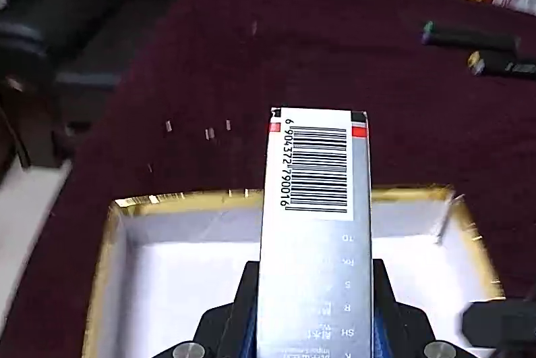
Ranking the barcode and the white tray by distance from the camera, which comes out farther?

the white tray

The barcode width?

16 millimetres

Give an estimate of the distance between the barcode at (316,165) and the white tray at (174,254).

181 millimetres

